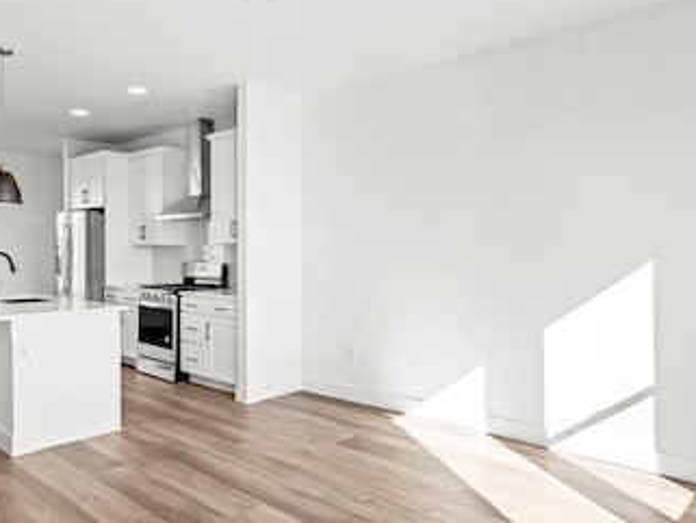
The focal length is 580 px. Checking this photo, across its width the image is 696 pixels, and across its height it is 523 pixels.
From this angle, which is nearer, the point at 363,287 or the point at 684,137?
the point at 684,137

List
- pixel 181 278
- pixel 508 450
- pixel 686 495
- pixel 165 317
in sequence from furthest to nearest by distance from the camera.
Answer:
pixel 181 278 → pixel 165 317 → pixel 508 450 → pixel 686 495

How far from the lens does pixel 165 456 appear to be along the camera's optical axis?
3.56m

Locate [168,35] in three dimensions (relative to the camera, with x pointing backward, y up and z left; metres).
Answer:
(-3.75, 1.48, 1.18)

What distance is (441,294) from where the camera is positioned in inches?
173

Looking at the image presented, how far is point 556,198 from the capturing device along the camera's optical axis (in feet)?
12.5

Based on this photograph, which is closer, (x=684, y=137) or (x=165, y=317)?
(x=684, y=137)

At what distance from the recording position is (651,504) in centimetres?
303

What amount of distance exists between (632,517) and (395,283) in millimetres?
2293

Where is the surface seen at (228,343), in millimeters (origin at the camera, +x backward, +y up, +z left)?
(-5154, -729, 1070)

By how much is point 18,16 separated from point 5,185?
128cm

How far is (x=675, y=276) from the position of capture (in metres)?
3.36

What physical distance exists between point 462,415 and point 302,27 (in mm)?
2881

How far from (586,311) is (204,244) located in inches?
165

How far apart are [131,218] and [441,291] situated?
3957mm

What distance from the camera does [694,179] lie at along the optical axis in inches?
130

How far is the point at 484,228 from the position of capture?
415 cm

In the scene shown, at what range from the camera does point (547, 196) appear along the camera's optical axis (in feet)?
12.7

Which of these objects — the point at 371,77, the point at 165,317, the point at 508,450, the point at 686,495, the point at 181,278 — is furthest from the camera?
the point at 181,278

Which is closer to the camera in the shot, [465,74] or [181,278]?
[465,74]

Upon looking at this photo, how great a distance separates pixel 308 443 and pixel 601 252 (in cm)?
220

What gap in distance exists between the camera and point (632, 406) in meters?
3.51

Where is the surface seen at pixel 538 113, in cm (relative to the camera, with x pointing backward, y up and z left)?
(-390, 97, -124)
